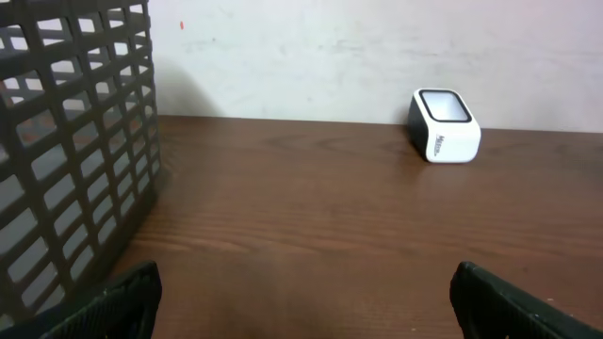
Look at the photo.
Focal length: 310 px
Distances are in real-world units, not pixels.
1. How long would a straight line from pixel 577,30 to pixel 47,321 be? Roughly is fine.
80 cm
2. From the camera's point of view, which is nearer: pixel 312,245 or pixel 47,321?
pixel 47,321
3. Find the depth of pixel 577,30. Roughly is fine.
56 cm
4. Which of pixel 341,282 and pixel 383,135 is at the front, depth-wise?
pixel 341,282
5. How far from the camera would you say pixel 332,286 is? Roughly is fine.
29 cm
